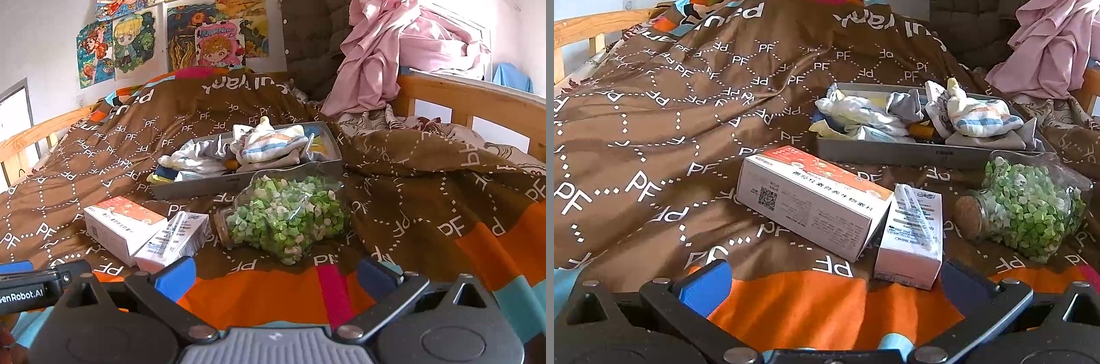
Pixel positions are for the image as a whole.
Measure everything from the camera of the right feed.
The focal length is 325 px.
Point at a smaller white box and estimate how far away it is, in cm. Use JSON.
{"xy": [912, 237], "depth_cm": 26.8}
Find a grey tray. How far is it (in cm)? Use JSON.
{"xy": [902, 151], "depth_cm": 41.4}
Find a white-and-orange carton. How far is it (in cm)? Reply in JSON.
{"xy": [810, 200], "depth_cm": 26.7}
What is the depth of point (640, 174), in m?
0.267
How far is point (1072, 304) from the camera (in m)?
0.073
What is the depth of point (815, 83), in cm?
63.1
